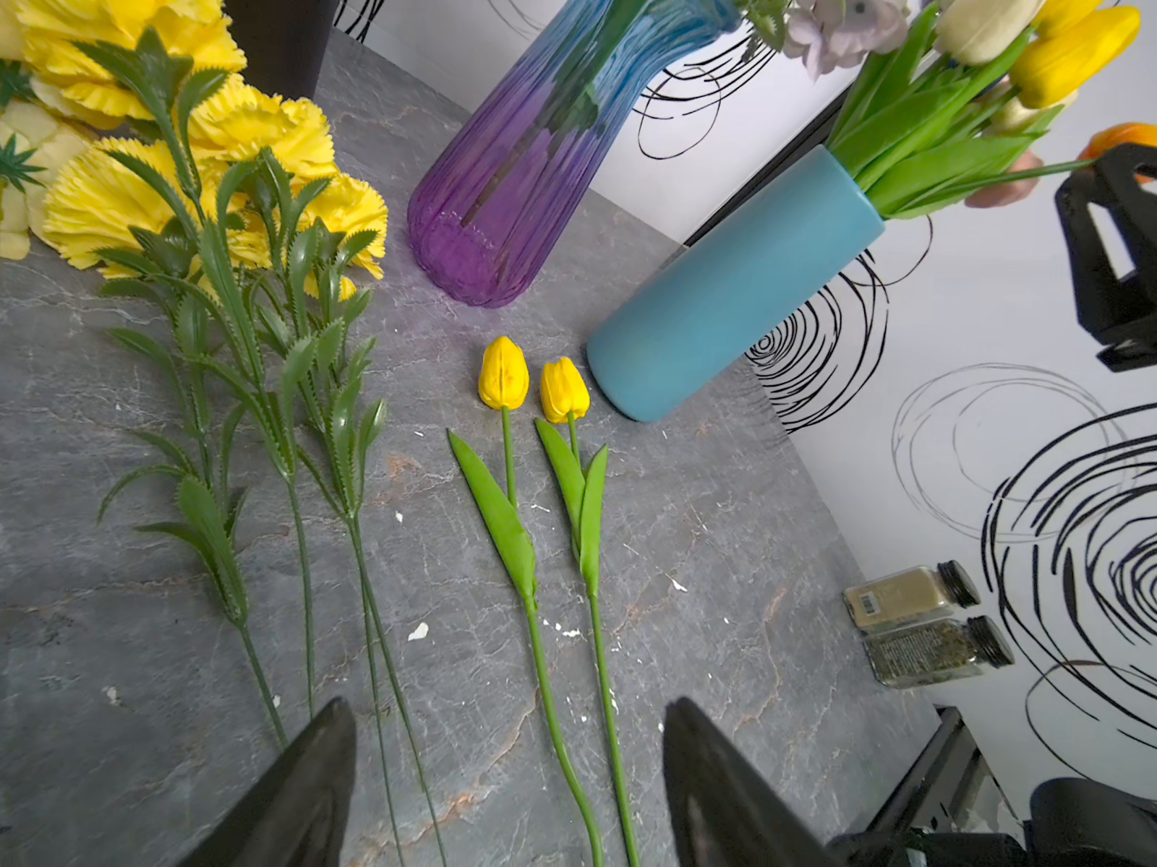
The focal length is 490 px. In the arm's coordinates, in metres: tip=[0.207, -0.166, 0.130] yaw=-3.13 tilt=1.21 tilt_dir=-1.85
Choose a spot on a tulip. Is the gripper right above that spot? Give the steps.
Tulip: pixel (967, 43)
Spot straight below the gripper: (297, 766)
Error right in the image ~ 0.168 m
Error up in the image ~ 0.278 m
Image right, in the arm's axes = (cos(yaw), sin(yaw)) = (cos(-3.13), sin(-3.13)) = (-1.000, -0.012)
Image up, in the arm's axes = (-sin(yaw), cos(yaw)) = (0.012, -1.000)
Move = error right * image right + error up * image up = 0.168 * (-1.000, -0.012) + 0.278 * (0.012, -1.000) = (-0.165, -0.280) m
Target = tip + move = (0.207, -0.166) + (-0.165, -0.280) = (0.042, -0.446) m
Distance to move = sqrt((-0.165)**2 + (-0.280)**2) = 0.325 m
Lined up (within 0.02 m)? 0.325 >= 0.02, so no
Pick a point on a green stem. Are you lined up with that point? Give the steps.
Green stem: pixel (528, 603)
Spot straight below the gripper: (297, 766)
Error right in the image ~ 0.102 m
Error up in the image ~ 0.074 m
Image right, in the arm's axes = (cos(yaw), sin(yaw)) = (cos(-3.13), sin(-3.13)) = (-1.000, -0.012)
Image up, in the arm's axes = (-sin(yaw), cos(yaw)) = (0.012, -1.000)
Move = error right * image right + error up * image up = 0.102 * (-1.000, -0.012) + 0.074 * (0.012, -1.000) = (-0.101, -0.075) m
Target = tip + move = (0.207, -0.166) + (-0.101, -0.075) = (0.106, -0.241) m
Distance to move = sqrt((-0.101)**2 + (-0.075)**2) = 0.126 m
Lined up (within 0.02 m)? 0.126 >= 0.02, so no
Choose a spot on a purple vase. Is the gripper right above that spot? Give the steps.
Purple vase: pixel (495, 200)
Spot straight below the gripper: (297, 766)
Error right in the image ~ 0.027 m
Error up in the image ~ 0.289 m
Image right, in the arm's axes = (cos(yaw), sin(yaw)) = (cos(-3.13), sin(-3.13)) = (-1.000, -0.012)
Image up, in the arm's axes = (-sin(yaw), cos(yaw)) = (0.012, -1.000)
Move = error right * image right + error up * image up = 0.027 * (-1.000, -0.012) + 0.289 * (0.012, -1.000) = (-0.024, -0.289) m
Target = tip + move = (0.207, -0.166) + (-0.024, -0.289) = (0.183, -0.455) m
Distance to move = sqrt((-0.024)**2 + (-0.289)**2) = 0.290 m
Lined up (within 0.02 m)? 0.290 >= 0.02, so no
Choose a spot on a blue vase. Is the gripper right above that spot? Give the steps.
Blue vase: pixel (736, 284)
Spot straight below the gripper: (297, 766)
Error right in the image ~ 0.195 m
Error up in the image ~ 0.275 m
Image right, in the arm's axes = (cos(yaw), sin(yaw)) = (cos(-3.13), sin(-3.13)) = (-1.000, -0.012)
Image up, in the arm's axes = (-sin(yaw), cos(yaw)) = (0.012, -1.000)
Move = error right * image right + error up * image up = 0.195 * (-1.000, -0.012) + 0.275 * (0.012, -1.000) = (-0.192, -0.277) m
Target = tip + move = (0.207, -0.166) + (-0.192, -0.277) = (0.015, -0.443) m
Distance to move = sqrt((-0.192)**2 + (-0.277)**2) = 0.337 m
Lined up (within 0.02 m)? 0.337 >= 0.02, so no
